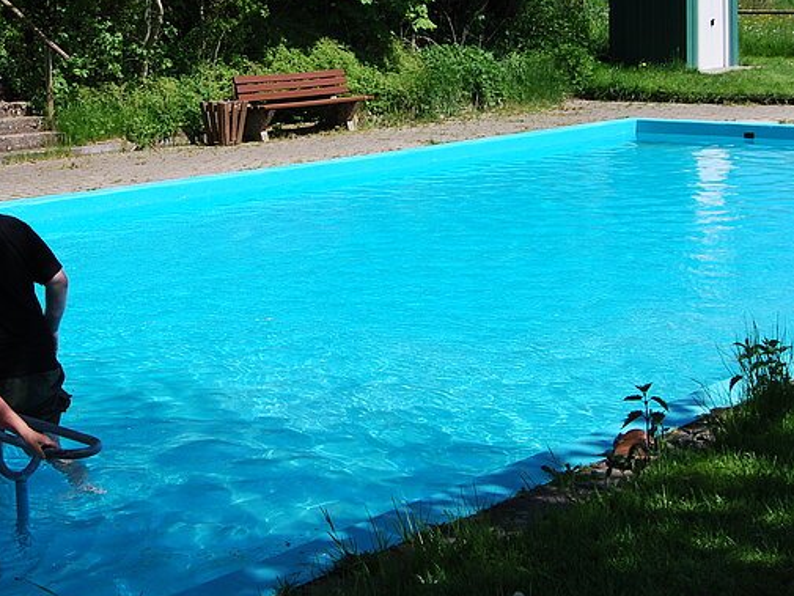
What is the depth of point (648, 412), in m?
5.289
